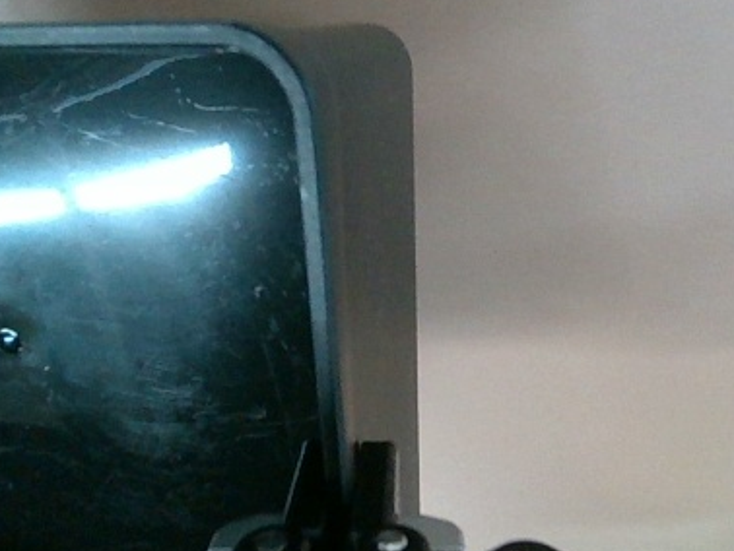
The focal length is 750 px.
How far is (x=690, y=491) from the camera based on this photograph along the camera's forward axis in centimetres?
45.1

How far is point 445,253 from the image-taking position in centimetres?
39.3

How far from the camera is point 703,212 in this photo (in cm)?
34.9

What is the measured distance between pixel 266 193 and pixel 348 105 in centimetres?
10.2

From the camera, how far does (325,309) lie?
5.12 inches

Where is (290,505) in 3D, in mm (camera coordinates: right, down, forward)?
(-13, 40, 136)

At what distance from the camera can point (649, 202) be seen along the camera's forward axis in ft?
1.157

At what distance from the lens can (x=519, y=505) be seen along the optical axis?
0.489m

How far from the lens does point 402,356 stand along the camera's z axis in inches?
7.74

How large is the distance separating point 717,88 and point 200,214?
0.227 m

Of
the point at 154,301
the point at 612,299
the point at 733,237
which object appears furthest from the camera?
the point at 612,299

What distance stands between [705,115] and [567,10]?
0.257 ft

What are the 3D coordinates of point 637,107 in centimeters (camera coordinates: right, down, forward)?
(12.2, -7.5, 32.8)

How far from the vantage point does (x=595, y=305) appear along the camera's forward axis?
392 millimetres

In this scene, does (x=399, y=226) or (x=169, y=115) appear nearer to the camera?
(x=399, y=226)

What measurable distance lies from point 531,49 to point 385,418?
0.210 meters

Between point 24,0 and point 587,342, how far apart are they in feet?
1.107

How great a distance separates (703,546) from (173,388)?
365mm

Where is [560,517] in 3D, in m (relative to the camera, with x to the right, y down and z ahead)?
(0.123, 0.153, 0.487)

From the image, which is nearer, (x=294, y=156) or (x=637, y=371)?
(x=294, y=156)

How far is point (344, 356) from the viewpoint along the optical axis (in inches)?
5.39

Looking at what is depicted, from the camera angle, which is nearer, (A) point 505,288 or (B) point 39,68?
(B) point 39,68

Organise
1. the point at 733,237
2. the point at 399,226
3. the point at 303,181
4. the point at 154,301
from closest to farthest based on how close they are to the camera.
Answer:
the point at 303,181 < the point at 399,226 < the point at 154,301 < the point at 733,237
